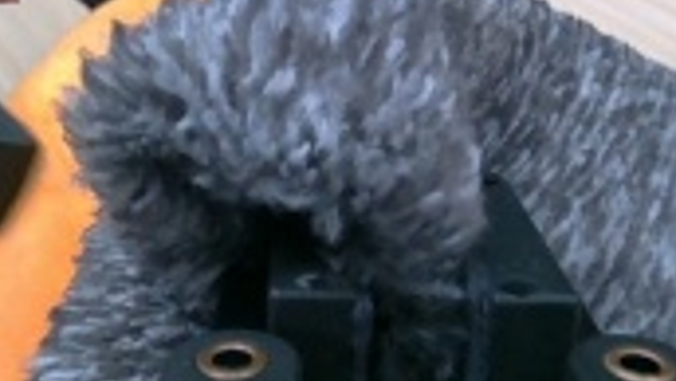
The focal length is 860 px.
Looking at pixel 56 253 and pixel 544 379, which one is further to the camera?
pixel 56 253

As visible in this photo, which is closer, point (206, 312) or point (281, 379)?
point (281, 379)

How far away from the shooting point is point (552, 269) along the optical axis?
0.257 feet

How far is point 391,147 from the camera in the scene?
78 mm

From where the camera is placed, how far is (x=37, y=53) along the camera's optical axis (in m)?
0.336

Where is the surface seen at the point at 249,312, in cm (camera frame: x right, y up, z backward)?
(-0.9, -1.2, -8.4)

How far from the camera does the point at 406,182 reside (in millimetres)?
77

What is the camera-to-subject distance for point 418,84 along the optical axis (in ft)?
0.269

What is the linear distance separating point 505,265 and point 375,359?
0.015 metres

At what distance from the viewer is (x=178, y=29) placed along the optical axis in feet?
0.271

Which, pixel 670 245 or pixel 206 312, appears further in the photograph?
pixel 670 245

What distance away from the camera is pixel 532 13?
10.6 centimetres

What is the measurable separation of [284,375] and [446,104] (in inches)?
1.22

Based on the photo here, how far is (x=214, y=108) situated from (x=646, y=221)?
6.4cm

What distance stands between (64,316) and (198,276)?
0.015m

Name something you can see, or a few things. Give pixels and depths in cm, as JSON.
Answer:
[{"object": "grey cloth", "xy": [410, 163], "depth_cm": 7.8}]

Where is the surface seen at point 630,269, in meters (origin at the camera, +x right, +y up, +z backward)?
(0.037, -0.010, -0.110)

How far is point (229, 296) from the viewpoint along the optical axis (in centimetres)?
8.6
